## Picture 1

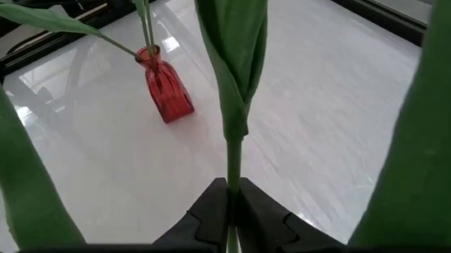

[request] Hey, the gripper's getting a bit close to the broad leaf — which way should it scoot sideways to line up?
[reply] left
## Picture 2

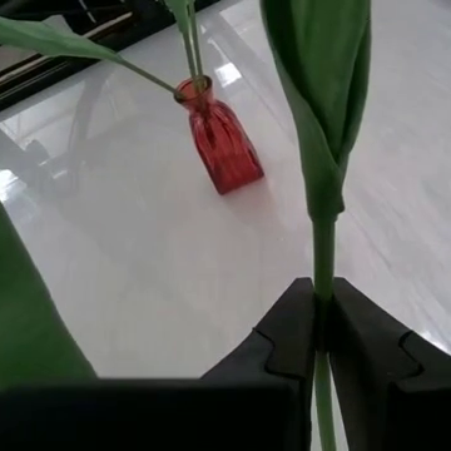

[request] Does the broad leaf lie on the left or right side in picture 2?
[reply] left
